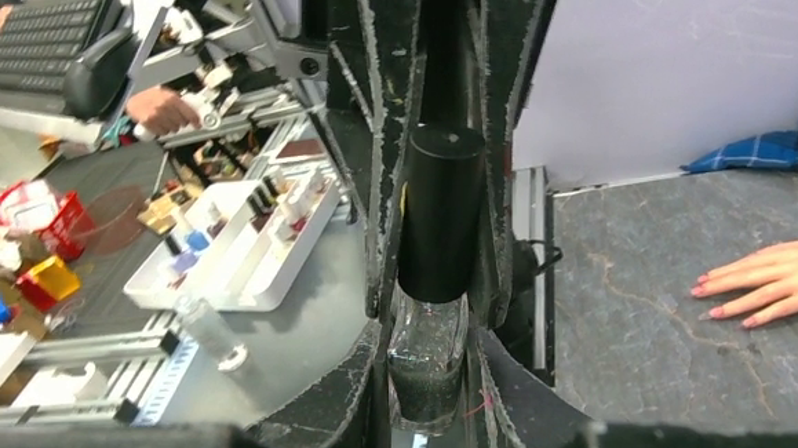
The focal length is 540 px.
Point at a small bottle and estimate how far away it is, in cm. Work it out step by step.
Position in the image: (203, 323)
Endpoints: (180, 298), (241, 366)
Apparent size = sqrt((241 - 180)^2 + (366 - 298)^2) = 91 px
Actual size ≈ 11.4 cm
Distance = focal length * actual size / apparent size = 540 * 11.4 / 91 = 67.6 cm
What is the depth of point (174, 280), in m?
0.804
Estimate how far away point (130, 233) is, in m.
2.711
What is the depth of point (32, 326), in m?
2.244
